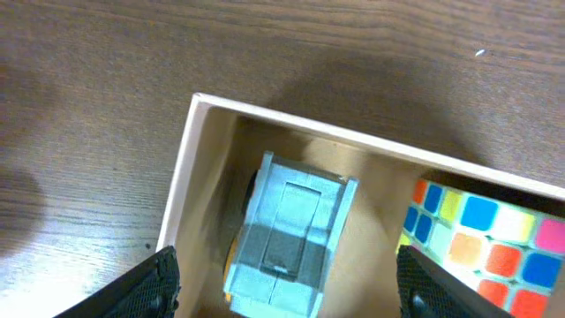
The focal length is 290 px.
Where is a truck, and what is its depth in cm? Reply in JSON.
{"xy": [287, 230], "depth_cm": 14.0}
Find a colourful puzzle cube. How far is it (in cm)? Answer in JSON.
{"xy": [494, 238], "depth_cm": 14.2}
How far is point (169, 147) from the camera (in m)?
0.210
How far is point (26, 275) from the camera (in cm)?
22.4
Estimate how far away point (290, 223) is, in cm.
14.0
